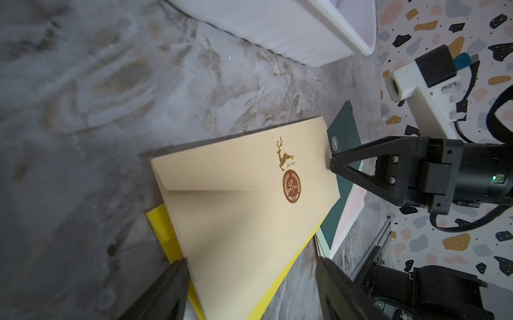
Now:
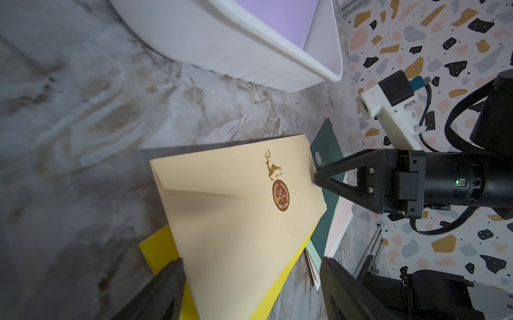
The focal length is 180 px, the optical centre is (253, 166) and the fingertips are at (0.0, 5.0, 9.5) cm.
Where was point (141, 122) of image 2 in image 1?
[152, 84]
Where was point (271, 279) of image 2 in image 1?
[277, 270]
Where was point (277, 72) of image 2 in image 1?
[302, 39]
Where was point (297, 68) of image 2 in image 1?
[327, 34]
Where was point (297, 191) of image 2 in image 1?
[310, 180]
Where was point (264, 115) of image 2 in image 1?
[282, 90]
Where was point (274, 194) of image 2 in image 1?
[284, 185]
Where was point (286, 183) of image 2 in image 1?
[298, 172]
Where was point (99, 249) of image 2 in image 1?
[108, 215]
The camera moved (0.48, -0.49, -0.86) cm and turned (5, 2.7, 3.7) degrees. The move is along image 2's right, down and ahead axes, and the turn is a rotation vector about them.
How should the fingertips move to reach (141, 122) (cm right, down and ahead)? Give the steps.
Match in image 1: (152, 84)
Lens distortion: small, but non-square pixels can throw off triangulation
Estimated depth ≈ 10.3 cm
Right of the camera = (x − centre x) × depth ÷ focal length = (141 − 253) × 10.3 ÷ 180 = -6.4 cm
Down from the camera = (y − centre y) × depth ÷ focal length = (122 − 166) × 10.3 ÷ 180 = -2.5 cm
From the fingertips = (right, down, depth) − fingertips = (-6.4, -2.5, 10.3) − (0.0, 5.0, 9.5) = (-6.4, -7.5, 0.8) cm
If I closed now, would that point be between the fingertips? no
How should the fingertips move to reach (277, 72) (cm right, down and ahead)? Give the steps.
Match in image 1: (302, 39)
Lens distortion: small
Without the rotation = (302, 39) rotated by (-5, -2.7, -3.7) degrees = (283, 60)
Disparity in y = 60 − 72 = -12 px
Pixels from centre = 60 − 166 = -106 px
Depth = (focal length × move down − pixels from centre × move ahead) ÷ disparity = (180 × (-0.49) − (-106) × (-0.86)) ÷ (-12) = (-88.2 − 91.16) ÷ (-12) = -179.36 ÷ (-12) = 14.9 cm
Right of the camera ≈ 2.0 cm
Down from the camera ≈ -7.3 cm
From the fingertips = (right, down, depth) − fingertips = (2.0, -7.3, 14.9) − (0.0, 5.0, 9.5) = (2.0, -12.3, 5.4) cm
If I closed now, would that point be between the fingertips? no
